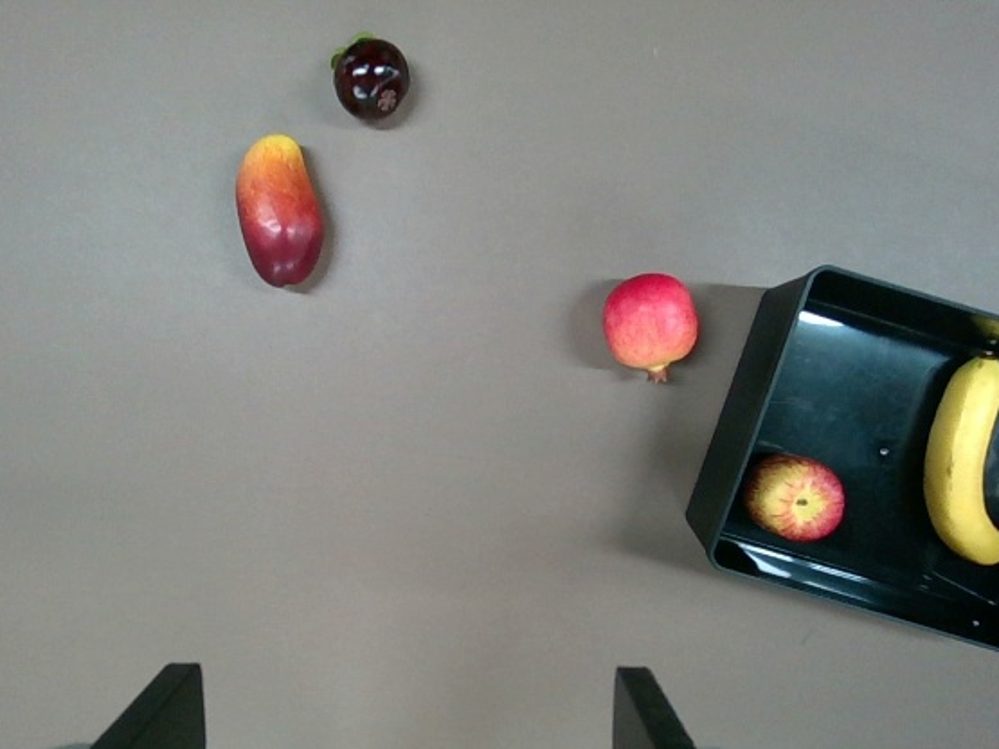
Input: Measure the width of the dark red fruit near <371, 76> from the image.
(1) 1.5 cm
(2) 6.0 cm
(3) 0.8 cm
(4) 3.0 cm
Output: (2)
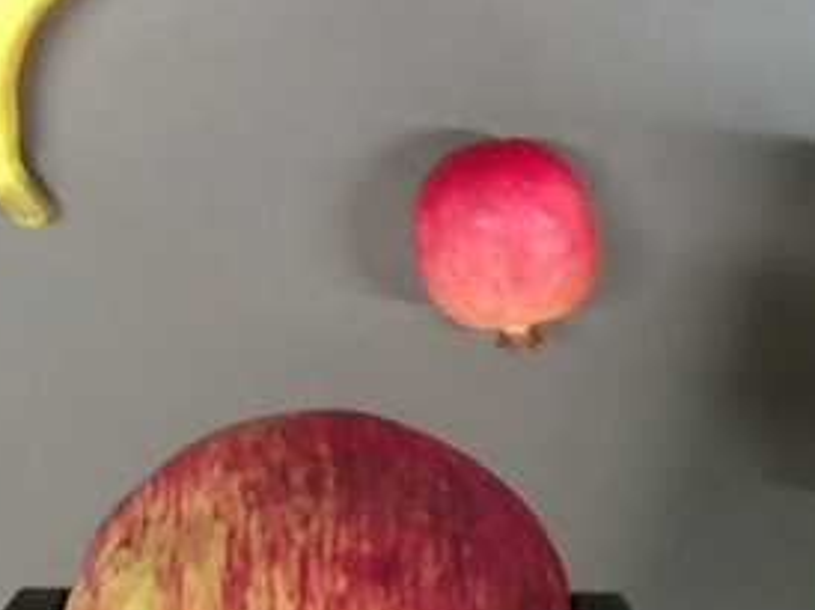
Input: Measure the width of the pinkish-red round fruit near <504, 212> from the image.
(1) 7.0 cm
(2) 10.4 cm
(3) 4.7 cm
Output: (1)
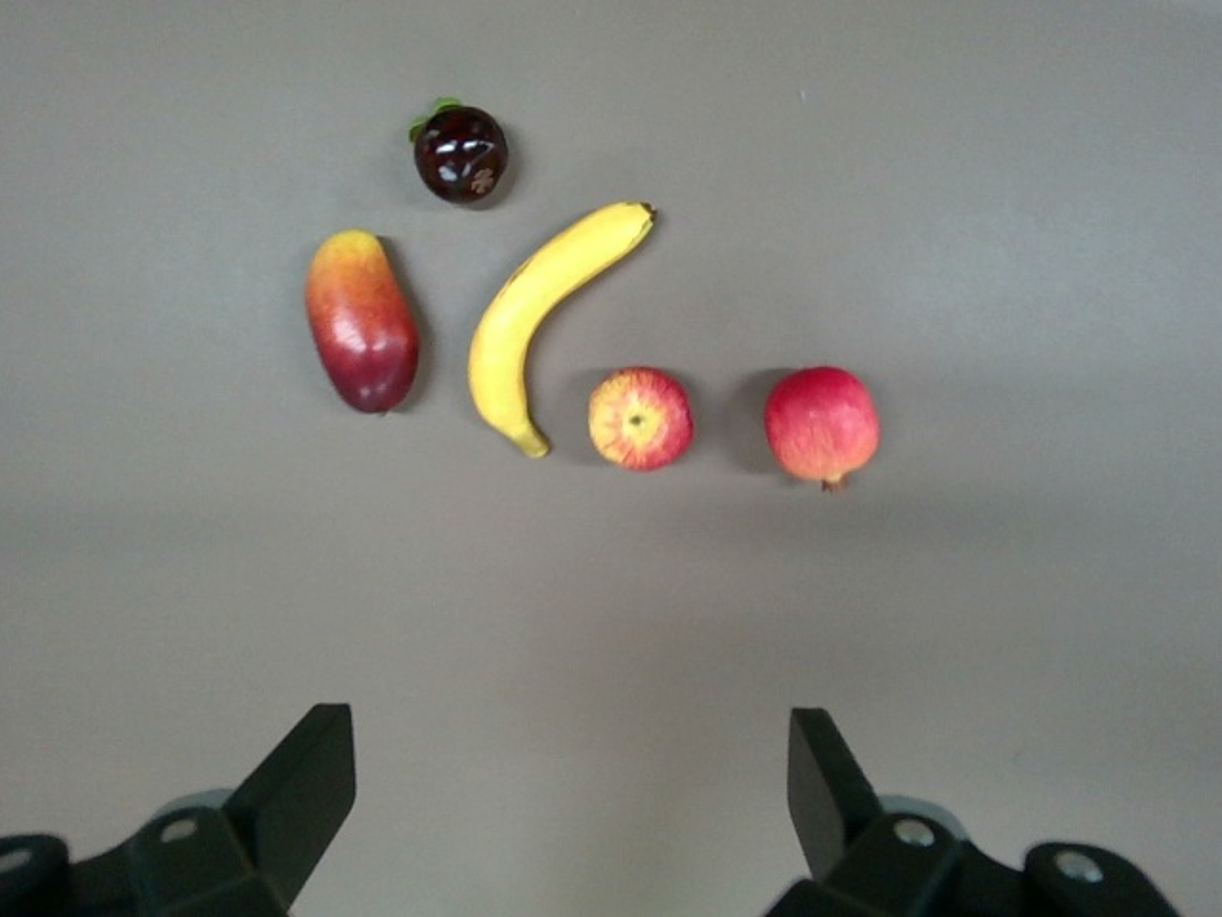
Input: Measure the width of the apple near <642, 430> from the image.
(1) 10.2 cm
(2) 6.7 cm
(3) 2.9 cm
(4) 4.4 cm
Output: (2)
